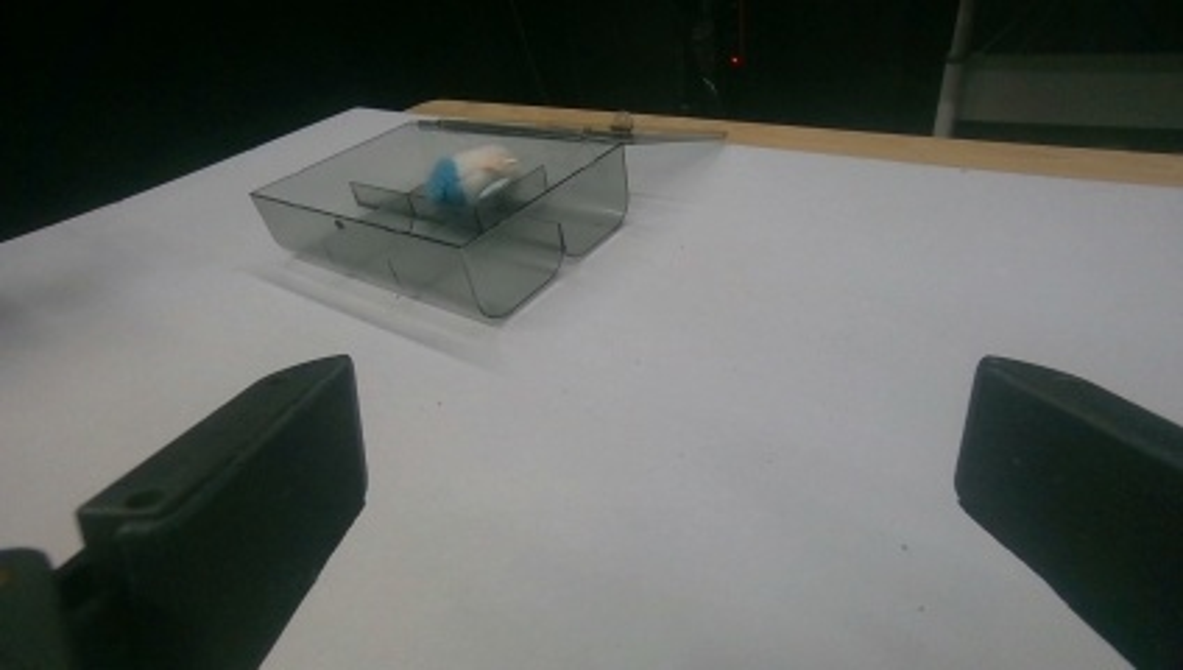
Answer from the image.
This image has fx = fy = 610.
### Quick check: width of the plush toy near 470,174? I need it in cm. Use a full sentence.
The width of the plush toy near 470,174 is 2.9 centimetres.

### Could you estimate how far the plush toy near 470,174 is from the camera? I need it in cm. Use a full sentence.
The plush toy near 470,174 sits 33.6 centimetres from the camera.

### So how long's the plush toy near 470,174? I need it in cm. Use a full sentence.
The true length of the plush toy near 470,174, not its pixel size, is 5.2 centimetres.

